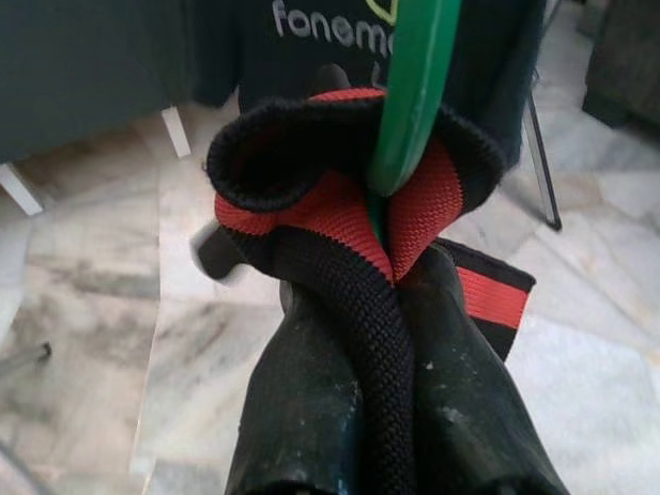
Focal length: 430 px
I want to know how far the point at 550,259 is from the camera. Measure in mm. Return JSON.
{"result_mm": 956}
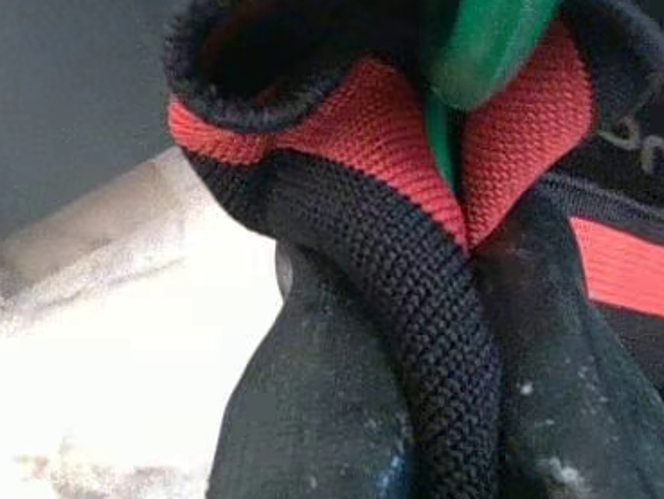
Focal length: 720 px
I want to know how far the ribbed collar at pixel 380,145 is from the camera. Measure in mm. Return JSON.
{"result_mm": 67}
